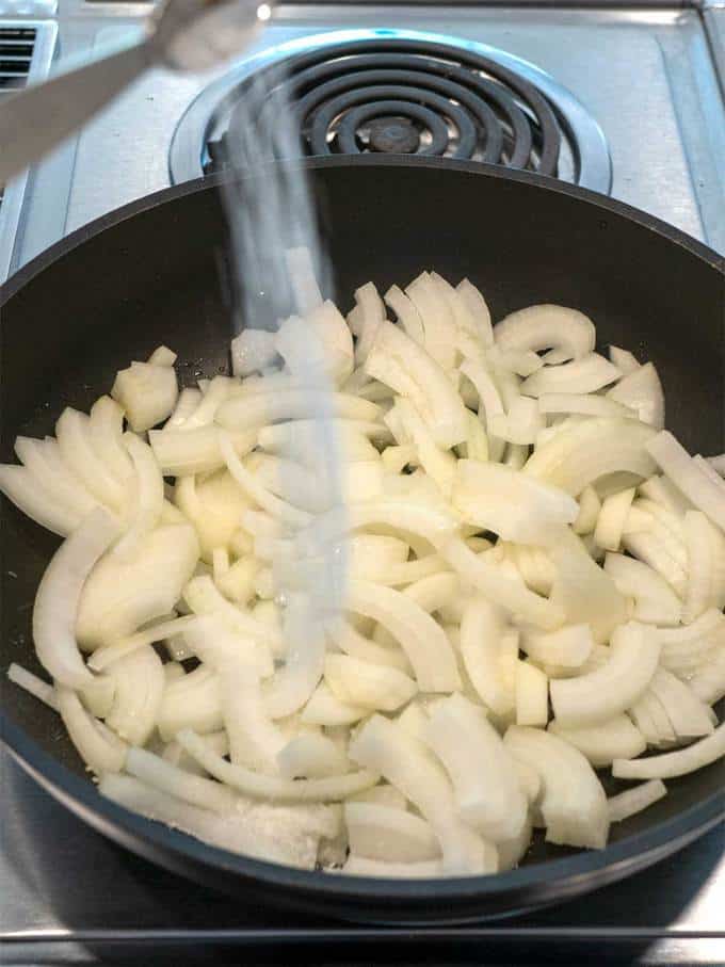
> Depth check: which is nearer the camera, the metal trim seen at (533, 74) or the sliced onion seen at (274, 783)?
The sliced onion
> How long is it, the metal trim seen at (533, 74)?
Around 17.3 cm
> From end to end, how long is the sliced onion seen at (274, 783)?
Around 8.0 cm
